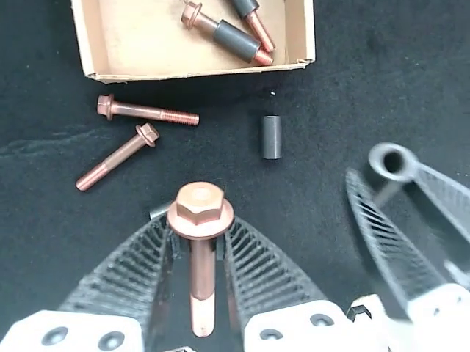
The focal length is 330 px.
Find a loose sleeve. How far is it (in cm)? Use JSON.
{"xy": [272, 137], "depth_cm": 26.1}
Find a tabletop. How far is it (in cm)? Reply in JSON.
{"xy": [381, 66], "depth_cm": 26.8}
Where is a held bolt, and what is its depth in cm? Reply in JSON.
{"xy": [197, 278], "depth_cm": 12.9}
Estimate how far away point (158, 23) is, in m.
0.237
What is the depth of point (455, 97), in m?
0.279
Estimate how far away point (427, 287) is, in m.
0.132
